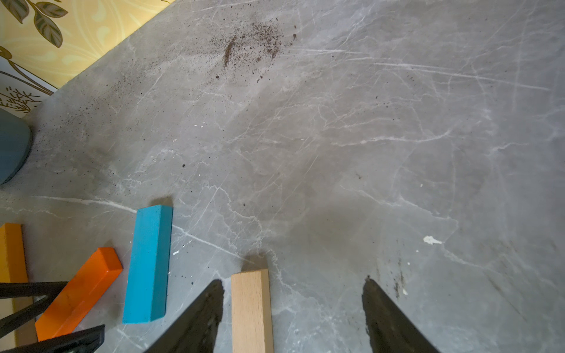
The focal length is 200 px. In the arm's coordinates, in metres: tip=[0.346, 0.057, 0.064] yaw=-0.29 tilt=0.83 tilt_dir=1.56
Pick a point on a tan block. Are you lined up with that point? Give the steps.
Tan block: at (250, 312)
Spot straight below the gripper: (313, 276)
Error right in the picture ≈ -0.042 m
Error up in the picture ≈ -0.022 m
Picture right, in the arm's axes = (cos(yaw), sin(yaw)) = (cos(-0.29), sin(-0.29)) = (0.958, -0.286)
Picture up, in the arm's axes = (-sin(yaw), cos(yaw)) = (0.286, 0.958)
Move = error right × picture right + error up × picture up = -0.042 × (0.958, -0.286) + (-0.022) × (0.286, 0.958) = (-0.047, -0.009) m
New position = tip + move = (0.346, 0.057) + (-0.047, -0.009) = (0.299, 0.048) m
Length of the move = √((-0.047)² + (-0.009)²) = 0.048 m
Lined up (within 0.02 m)? 0.048 ≥ 0.02, so no
